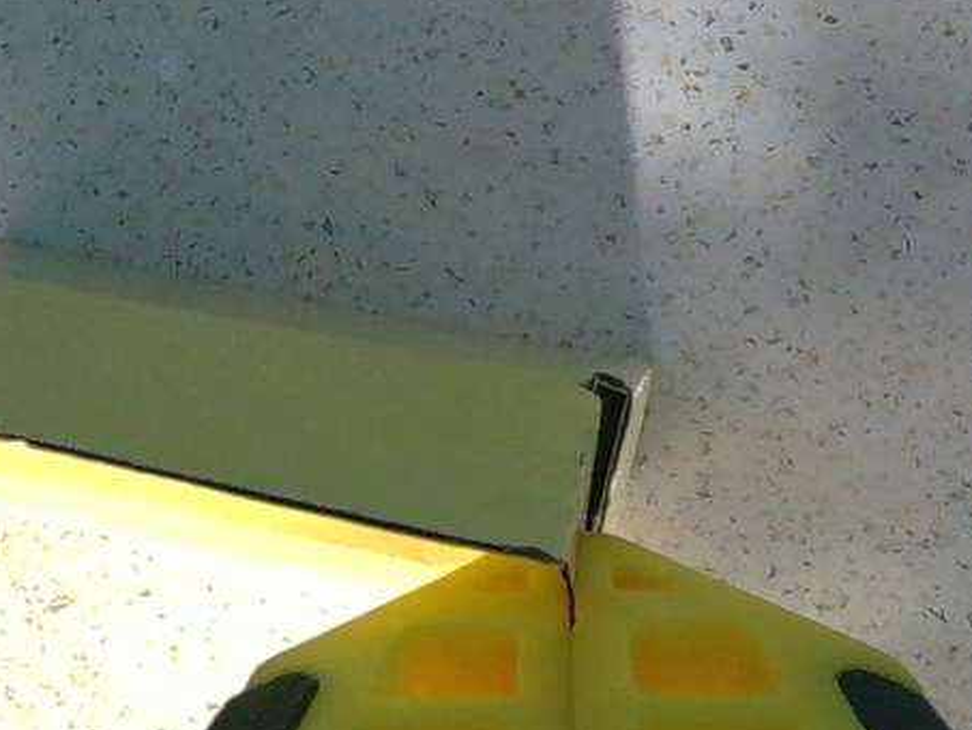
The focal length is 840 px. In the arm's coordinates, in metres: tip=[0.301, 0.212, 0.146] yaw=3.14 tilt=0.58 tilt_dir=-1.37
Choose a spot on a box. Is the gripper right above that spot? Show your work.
Box: pixel (264, 424)
Where the gripper would land: (636, 453)
Error right in the picture ≈ -0.044 m
Error up in the picture ≈ 0.017 m
Picture right, in the arm's axes = (cos(yaw), sin(yaw)) = (cos(3.14), sin(3.14)) = (-1.000, 0.002)
Picture up, in the arm's axes = (-sin(yaw), cos(yaw)) = (-0.002, -1.000)
Move = error right · picture right + error up · picture up = -0.044 · (-1.000, 0.002) + 0.017 · (-0.002, -1.000) = (0.044, -0.017) m
Goal = tip + move = (0.301, 0.212) + (0.044, -0.017) = (0.345, 0.195) m
Distance to move = √(0.044² + (-0.017)²) = 0.047 m
Lined up (within 0.02 m)? 0.047 ≥ 0.02, so no
